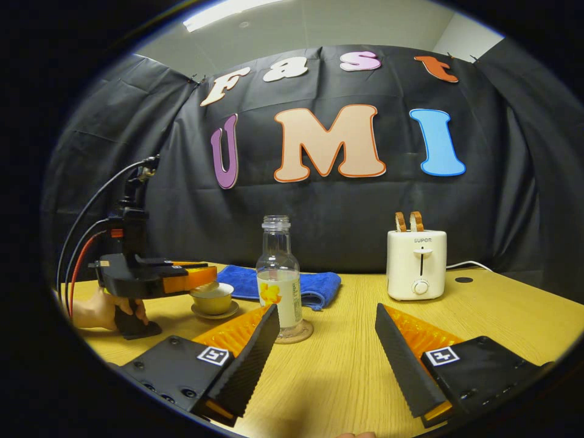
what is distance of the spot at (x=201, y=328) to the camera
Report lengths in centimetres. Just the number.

26.9

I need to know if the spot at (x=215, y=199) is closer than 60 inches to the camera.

yep

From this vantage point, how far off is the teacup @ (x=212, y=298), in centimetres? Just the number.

30.2

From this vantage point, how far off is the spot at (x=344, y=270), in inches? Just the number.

24.9

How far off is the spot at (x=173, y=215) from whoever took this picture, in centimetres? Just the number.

94.4

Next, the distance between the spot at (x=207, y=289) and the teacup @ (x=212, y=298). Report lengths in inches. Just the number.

1.1

